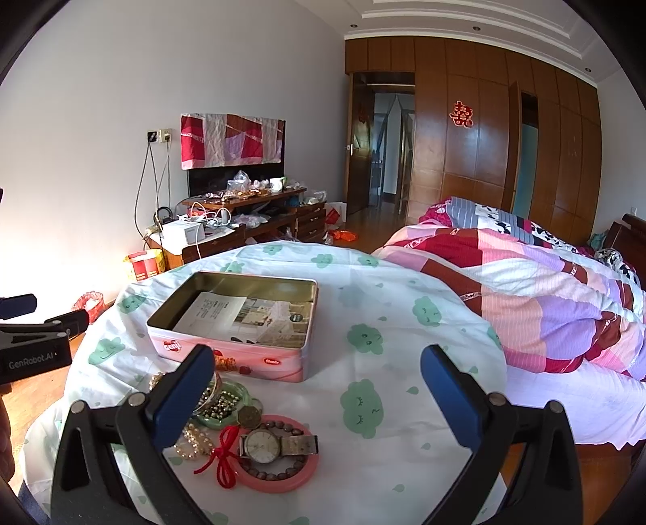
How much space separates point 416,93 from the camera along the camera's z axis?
223.9 centimetres

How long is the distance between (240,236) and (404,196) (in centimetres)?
369.5

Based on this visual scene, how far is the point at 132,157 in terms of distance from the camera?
104.6 cm

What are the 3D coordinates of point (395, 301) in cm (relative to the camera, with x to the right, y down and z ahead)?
(13.0, 4.3, 39.0)

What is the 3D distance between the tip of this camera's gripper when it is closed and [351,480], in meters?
0.13

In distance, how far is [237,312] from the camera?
1.161 feet

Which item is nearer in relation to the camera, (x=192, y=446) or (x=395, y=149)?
(x=192, y=446)

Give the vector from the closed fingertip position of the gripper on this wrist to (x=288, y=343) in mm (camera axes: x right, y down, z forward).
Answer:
(-35, 50, 173)

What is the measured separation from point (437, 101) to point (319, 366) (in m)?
3.22

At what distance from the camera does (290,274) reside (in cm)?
46.6

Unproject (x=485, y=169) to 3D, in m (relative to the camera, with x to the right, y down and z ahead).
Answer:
(1.975, -1.235, 2.185)

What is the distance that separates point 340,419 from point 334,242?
2.22 meters

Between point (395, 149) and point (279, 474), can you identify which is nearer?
point (279, 474)

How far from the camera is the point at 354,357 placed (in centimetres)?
28.4

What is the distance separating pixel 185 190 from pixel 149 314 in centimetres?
142.7

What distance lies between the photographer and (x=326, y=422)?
0.20 meters

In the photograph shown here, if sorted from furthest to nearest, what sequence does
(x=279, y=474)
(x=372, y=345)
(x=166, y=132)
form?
(x=166, y=132)
(x=372, y=345)
(x=279, y=474)

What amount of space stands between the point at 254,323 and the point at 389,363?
189 mm

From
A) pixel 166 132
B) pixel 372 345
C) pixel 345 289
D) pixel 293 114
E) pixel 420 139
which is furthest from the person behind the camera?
pixel 420 139

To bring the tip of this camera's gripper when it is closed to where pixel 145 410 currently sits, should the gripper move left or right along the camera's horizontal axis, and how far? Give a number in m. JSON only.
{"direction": "left", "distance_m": 0.055}

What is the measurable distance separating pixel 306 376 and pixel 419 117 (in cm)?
321.2

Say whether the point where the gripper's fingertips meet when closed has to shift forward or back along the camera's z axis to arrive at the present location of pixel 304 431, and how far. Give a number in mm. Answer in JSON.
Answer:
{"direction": "forward", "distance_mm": 61}

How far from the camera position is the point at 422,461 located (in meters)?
0.15

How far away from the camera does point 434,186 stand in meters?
2.65

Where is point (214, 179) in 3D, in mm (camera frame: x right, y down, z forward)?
(-681, -650, 1489)

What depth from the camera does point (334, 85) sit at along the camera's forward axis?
7.942 feet

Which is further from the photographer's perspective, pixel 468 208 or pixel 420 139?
pixel 420 139
